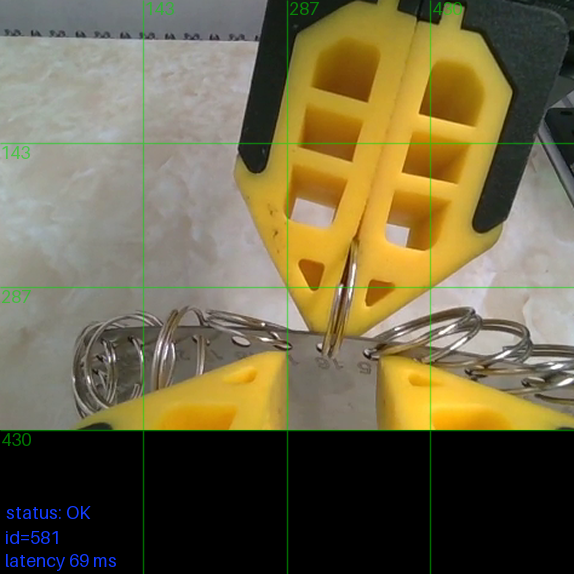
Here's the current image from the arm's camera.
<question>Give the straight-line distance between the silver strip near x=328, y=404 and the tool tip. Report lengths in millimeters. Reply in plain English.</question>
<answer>Approximately 14 mm.</answer>
